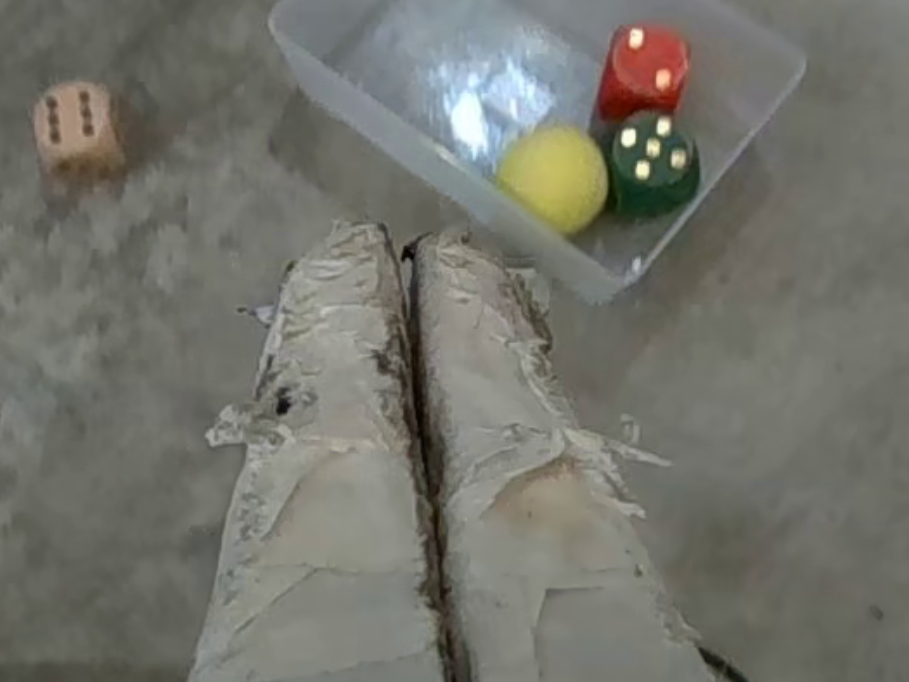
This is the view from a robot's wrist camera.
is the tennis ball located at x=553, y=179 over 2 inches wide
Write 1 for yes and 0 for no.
1
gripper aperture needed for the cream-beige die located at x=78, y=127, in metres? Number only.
0.054
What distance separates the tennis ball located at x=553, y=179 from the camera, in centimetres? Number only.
63.5
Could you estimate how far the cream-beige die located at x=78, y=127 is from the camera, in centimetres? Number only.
68.3
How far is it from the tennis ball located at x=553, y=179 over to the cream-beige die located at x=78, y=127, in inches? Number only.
11.3
